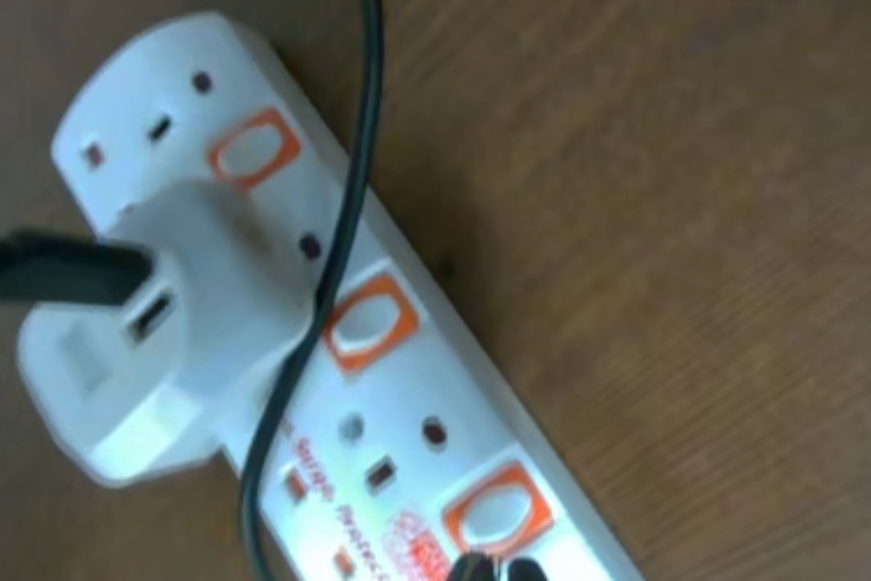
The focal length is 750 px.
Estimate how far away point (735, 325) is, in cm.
17.3
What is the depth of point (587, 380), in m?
0.186
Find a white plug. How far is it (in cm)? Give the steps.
Position in the image: (137, 369)
Opposite edges: (63, 446), (263, 230)
Span in pixels = sqrt((263 - 63)^2 + (446 - 230)^2) = 294 px
Physical span ≈ 6.5 cm
Distance from the camera = focal length * physical span / span in pixels = 750 * 6.5 / 294 = 16.6 cm
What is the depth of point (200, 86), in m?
0.196
